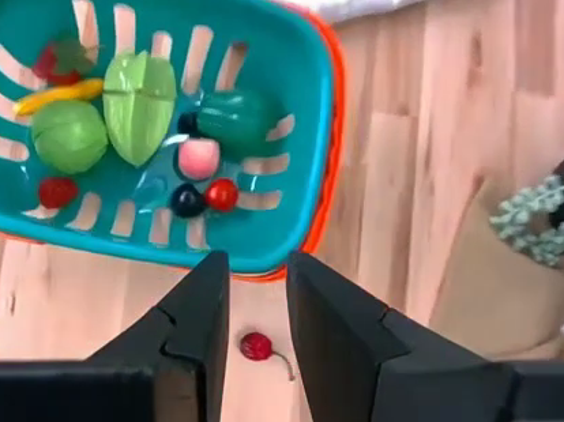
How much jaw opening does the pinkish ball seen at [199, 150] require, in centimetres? 2.8 cm
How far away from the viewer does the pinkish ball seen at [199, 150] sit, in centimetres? 31.5 cm
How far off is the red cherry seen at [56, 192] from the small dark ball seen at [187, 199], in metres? 0.091 m
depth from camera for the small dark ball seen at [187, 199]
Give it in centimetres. 32.1 cm
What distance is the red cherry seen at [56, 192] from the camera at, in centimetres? 30.3 cm
